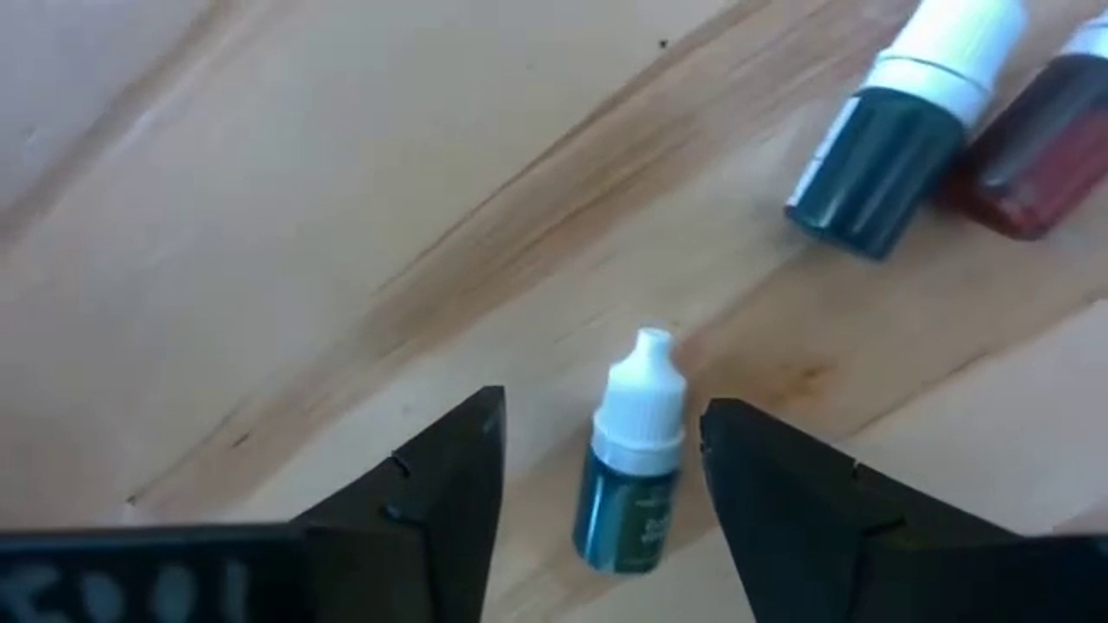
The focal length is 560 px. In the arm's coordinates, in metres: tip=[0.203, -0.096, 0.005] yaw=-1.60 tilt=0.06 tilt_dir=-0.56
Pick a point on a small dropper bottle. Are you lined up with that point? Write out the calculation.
Small dropper bottle: at (627, 466)
Where the gripper would land: (610, 414)
Error right in the picture ≈ 0.003 m
Error up in the picture ≈ -0.007 m
Picture right, in the arm's axes = (cos(yaw), sin(yaw)) = (cos(-1.60), sin(-1.60)) = (-0.029, -1.000)
Picture up, in the arm's axes = (-sin(yaw), cos(yaw)) = (1.000, -0.029)
Move = error right × picture right + error up × picture up = 0.003 × (-0.029, -1.000) + (-0.007) × (1.000, -0.029) = (-0.007, -0.003) m
Goal = tip + move = (0.203, -0.096) + (-0.007, -0.003) = (0.196, -0.099) m
Length of the move = √((-0.007)² + (-0.003)²) = 0.008 m
Lined up (within 0.02 m)? 0.008 < 0.02, so yes
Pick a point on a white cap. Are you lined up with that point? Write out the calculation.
White cap: at (946, 47)
Where the gripper would land: (610, 414)
Error right in the picture ≈ 0.047 m
Error up in the picture ≈ 0.064 m
Picture right, in the arm's axes = (cos(yaw), sin(yaw)) = (cos(-1.60), sin(-1.60)) = (-0.029, -1.000)
Picture up, in the arm's axes = (-sin(yaw), cos(yaw)) = (1.000, -0.029)
Move = error right × picture right + error up × picture up = 0.047 × (-0.029, -1.000) + 0.064 × (1.000, -0.029) = (0.063, -0.049) m
Goal = tip + move = (0.203, -0.096) + (0.063, -0.049) = (0.266, -0.145) m
Length of the move = √(0.063² + (-0.049)²) = 0.080 m
Lined up (within 0.02 m)? 0.080 ≥ 0.02, so no
